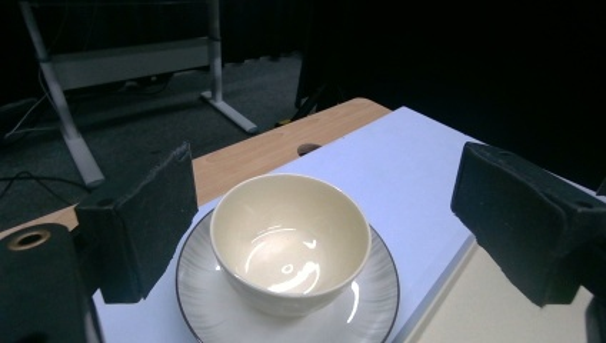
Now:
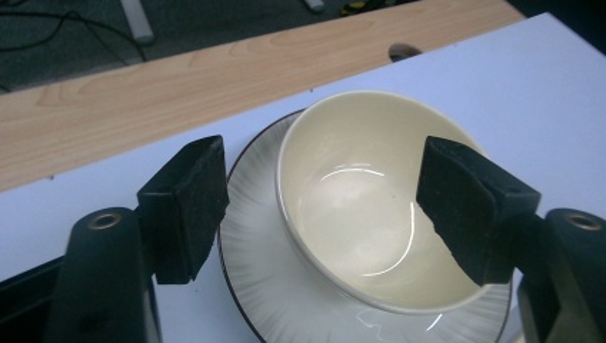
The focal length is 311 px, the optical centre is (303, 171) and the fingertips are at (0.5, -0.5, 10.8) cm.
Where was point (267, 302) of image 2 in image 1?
[222, 338]
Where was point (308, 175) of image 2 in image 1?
[240, 240]
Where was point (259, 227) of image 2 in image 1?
[209, 288]
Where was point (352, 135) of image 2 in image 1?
[266, 205]
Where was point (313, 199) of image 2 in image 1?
[248, 257]
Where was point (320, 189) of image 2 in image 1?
[252, 250]
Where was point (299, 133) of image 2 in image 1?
[226, 205]
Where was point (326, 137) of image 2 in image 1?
[249, 210]
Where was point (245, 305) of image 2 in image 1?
[202, 338]
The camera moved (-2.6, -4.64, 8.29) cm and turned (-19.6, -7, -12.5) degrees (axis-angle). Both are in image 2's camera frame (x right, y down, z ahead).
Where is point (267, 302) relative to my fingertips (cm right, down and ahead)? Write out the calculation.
Same point in image 1: (222, 338)
Lens distortion: small
Corrected for the turn = (222, 338) rotated by (19.6, 7, 12.5) degrees = (249, 202)
Shift in y = 202 − 302 = -100 px
Pixels from centre = 202 − 171 = 31 px
Depth = (focal length × move down − pixels from centre × move ahead) ÷ shift = (311 × (-4.64) − 31 × 8.29) ÷ (-100) = (-1443.04 − 256.99) ÷ (-100) = -1700.03 ÷ (-100) = 17.0 cm
Right of the camera = (x − centre x) × depth ÷ focal length = (267 − 303) × 17.0 ÷ 311 = -2.0 cm
Down from the camera = (y − centre y) × depth ÷ focal length = (302 − 171) × 17.0 ÷ 311 = 7.2 cm
Offset = (right, down, depth) − fingertips = (-2.0, 7.2, 17.0) − (0.5, -0.5, 10.8) = (-2.5, 7.7, 6.2) cm
Between the fingers? no
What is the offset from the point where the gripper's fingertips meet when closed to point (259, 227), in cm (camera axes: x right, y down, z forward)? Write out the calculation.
Same point in image 1: (209, 288)
Lens distortion: small
Corrected for the turn = (209, 288) rotated by (19.6, 7, 12.5) degrees = (243, 159)
Shift in y = 159 − 227 = -68 px
Pixels from centre = 159 − 171 = -12 px
Depth = (focal length × move down − pixels from centre × move ahead) ÷ shift = (311 × (-4.64) − (-12) × 8.29) ÷ (-68) = (-1443.04 − (-99.48)) ÷ (-68) = -1343.56 ÷ (-68) = 19.8 cm
Right of the camera = (x − centre x) × depth ÷ focal length = (259 − 303) × 19.8 ÷ 311 = -2.8 cm
Down from the camera = (y − centre y) × depth ÷ focal length = (227 − 171) × 19.8 ÷ 311 = 3.6 cm
Offset = (right, down, depth) − fingertips = (-2.8, 3.6, 19.8) − (0.5, -0.5, 10.8) = (-3.3, 4.1, 9.0) cm
Between the fingers? no
